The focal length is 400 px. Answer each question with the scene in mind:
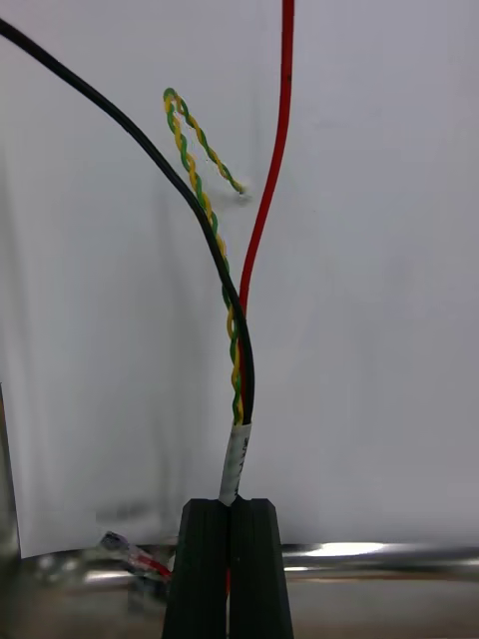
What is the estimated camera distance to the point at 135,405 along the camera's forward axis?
0.147 m

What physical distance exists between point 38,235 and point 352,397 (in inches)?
4.92

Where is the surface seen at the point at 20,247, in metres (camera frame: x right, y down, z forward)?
(-0.071, -0.024, 0.133)

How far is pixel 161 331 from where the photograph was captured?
14.0cm

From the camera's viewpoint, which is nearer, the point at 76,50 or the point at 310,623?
the point at 76,50

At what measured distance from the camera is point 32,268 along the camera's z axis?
134mm

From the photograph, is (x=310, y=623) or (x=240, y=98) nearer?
(x=240, y=98)

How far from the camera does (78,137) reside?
0.124 m

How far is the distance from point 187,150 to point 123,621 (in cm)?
17.3

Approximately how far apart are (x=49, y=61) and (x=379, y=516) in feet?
0.658

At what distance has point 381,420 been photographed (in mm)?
149

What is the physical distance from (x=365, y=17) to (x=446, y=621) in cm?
20.6

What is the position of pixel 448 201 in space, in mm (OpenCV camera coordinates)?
(72, -39, 129)

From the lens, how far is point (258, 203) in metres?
0.129

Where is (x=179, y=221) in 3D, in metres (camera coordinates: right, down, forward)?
(-0.017, -0.032, 0.131)

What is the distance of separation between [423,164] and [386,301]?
0.151 ft

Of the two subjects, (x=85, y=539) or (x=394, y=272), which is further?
(x=85, y=539)

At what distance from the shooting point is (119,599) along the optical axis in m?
0.154

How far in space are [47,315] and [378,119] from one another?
12.8 centimetres

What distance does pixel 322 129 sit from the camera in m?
0.124

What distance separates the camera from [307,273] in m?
0.135
